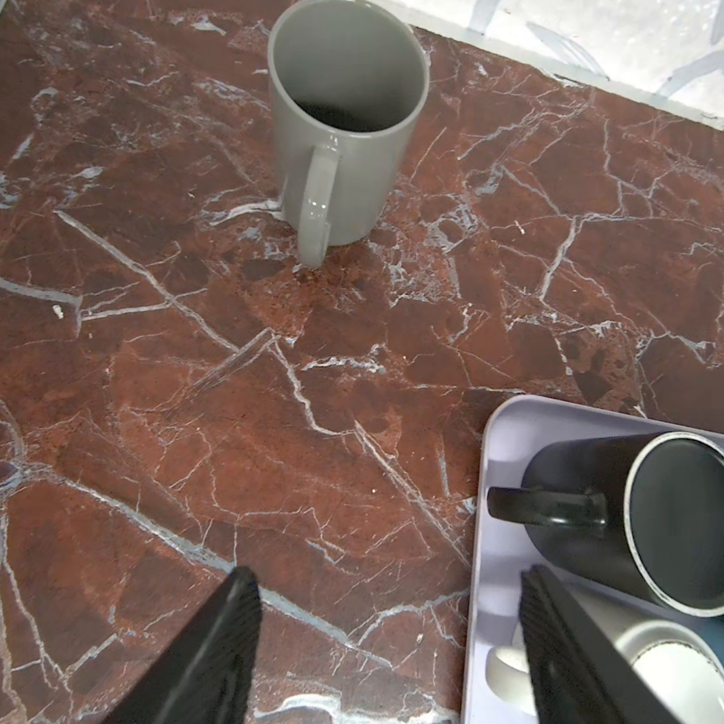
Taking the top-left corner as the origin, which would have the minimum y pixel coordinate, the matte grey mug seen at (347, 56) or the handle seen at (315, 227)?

the matte grey mug

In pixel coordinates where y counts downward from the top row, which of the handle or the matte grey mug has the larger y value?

the handle

